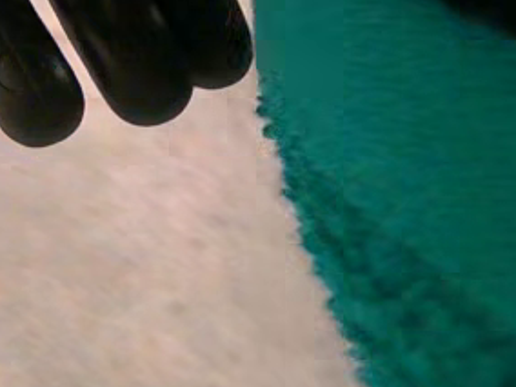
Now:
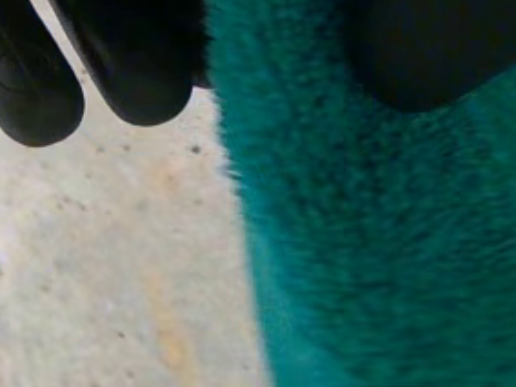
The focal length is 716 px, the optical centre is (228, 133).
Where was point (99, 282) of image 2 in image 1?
out of view
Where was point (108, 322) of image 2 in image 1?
out of view
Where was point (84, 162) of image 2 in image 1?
out of view
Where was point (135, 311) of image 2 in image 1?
out of view
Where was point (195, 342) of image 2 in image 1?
out of view
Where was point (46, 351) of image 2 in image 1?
out of view
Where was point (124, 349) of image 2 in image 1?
out of view
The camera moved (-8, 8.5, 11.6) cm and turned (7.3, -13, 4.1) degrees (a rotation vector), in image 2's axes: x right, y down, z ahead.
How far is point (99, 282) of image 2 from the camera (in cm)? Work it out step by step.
Same point in image 1: out of view, so can't triangulate
Depth ≈ 59.1 cm
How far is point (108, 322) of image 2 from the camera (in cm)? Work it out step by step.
Same point in image 1: out of view, so can't triangulate
Depth ≈ 57.5 cm
